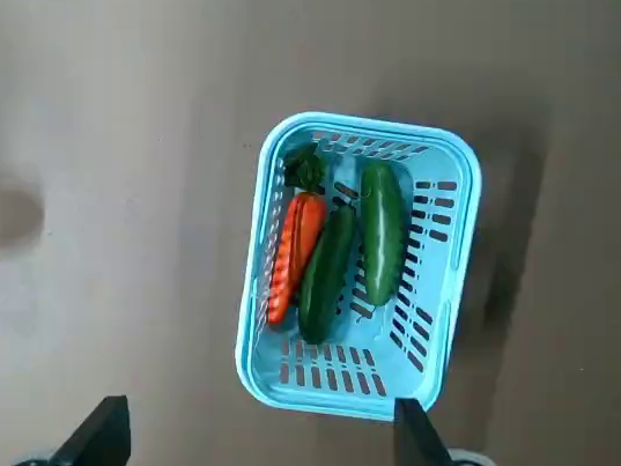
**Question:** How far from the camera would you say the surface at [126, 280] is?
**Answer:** About 55.0 cm.

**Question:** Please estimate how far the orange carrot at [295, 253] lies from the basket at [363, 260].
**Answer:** Looks like 8.7 cm.

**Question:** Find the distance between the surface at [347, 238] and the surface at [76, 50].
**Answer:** I get 38.6 cm.

